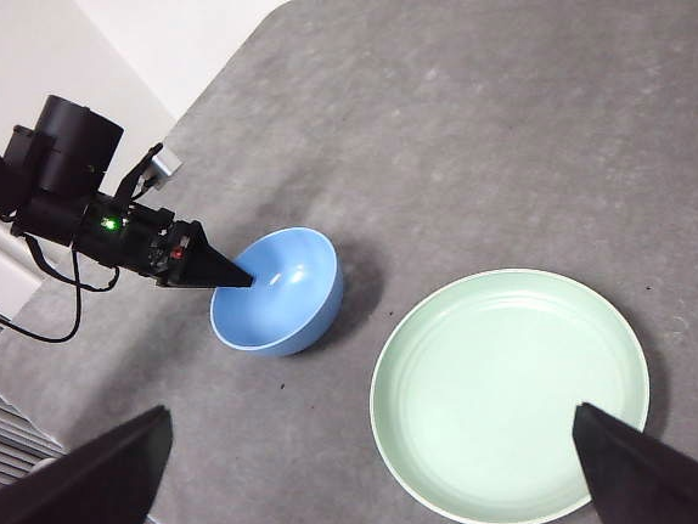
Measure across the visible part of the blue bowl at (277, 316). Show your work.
Actual size ≈ 12.8 cm
Edge pixels: (245, 350), (320, 233)
Size in the image = sqrt((320 - 245)^2 + (350 - 233)^2) = 139 px
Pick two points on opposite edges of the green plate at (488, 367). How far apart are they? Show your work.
Actual size ≈ 19.6 cm
Edge pixels: (425, 504), (587, 286)
Size in the image = sqrt((587 - 425)^2 + (504 - 286)^2) = 272 px
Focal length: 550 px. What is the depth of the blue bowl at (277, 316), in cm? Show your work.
Distance = focal length * actual size / size in the image = 550 * 12.8 / 139 = 50.6 cm
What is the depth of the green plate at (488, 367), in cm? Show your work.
Distance = focal length * actual size / size in the image = 550 * 19.6 / 272 = 39.6 cm
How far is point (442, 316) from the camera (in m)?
0.460
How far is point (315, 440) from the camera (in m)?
0.458
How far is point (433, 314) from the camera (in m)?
0.459
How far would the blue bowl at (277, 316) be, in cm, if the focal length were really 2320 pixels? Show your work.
Distance = focal length * actual size / size in the image = 2320 * 12.8 / 139 = 213.6 cm
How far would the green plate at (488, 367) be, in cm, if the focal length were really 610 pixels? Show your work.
Distance = focal length * actual size / size in the image = 610 * 19.6 / 272 = 44.0 cm
